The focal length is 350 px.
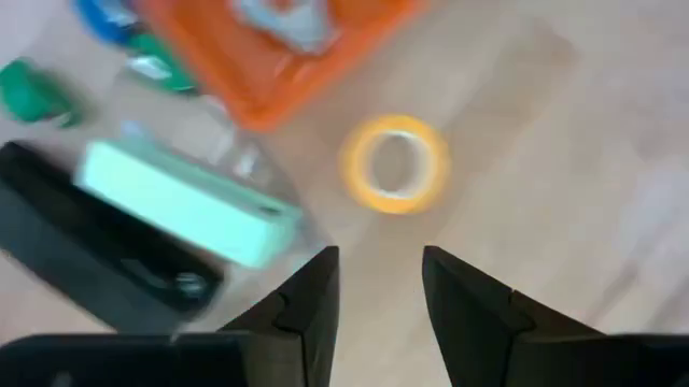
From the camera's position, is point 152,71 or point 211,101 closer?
point 152,71

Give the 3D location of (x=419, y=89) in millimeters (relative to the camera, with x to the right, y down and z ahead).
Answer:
(48, -72, 233)

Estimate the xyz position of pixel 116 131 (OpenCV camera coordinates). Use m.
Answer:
(-0.146, -0.042, 0.219)

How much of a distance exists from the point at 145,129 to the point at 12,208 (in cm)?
7.9

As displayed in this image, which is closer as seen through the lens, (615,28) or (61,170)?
(61,170)

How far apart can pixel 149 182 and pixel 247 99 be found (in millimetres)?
65

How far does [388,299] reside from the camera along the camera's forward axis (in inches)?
10.05

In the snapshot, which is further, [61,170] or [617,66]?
[617,66]

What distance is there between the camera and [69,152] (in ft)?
0.718

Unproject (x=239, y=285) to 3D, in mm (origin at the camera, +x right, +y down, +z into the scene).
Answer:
(-75, 62, 243)

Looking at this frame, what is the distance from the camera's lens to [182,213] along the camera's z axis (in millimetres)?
178

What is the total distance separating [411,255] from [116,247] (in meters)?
0.184

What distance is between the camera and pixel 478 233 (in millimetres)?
254

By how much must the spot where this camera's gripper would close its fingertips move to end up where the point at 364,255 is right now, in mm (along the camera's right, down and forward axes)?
(2, 22, 139)

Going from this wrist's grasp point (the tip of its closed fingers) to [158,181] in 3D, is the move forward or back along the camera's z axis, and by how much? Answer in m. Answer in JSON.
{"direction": "forward", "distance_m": 0.067}

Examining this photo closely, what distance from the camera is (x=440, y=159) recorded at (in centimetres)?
22.1

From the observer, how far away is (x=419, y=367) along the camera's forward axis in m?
0.267

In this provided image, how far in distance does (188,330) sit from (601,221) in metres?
0.314

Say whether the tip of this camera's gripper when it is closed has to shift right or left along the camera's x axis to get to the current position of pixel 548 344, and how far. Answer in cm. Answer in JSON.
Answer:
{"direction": "right", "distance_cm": 1.9}

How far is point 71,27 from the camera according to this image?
0.682 ft

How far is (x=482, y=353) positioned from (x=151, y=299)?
0.575ft

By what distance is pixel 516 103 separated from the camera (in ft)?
0.790

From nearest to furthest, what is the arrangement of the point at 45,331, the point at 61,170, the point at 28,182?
the point at 28,182 < the point at 61,170 < the point at 45,331

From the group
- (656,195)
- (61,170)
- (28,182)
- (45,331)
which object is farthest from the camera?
(656,195)

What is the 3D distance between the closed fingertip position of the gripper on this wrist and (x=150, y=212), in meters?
0.133

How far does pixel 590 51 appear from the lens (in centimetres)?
24.0

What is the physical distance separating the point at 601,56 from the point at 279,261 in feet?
0.876
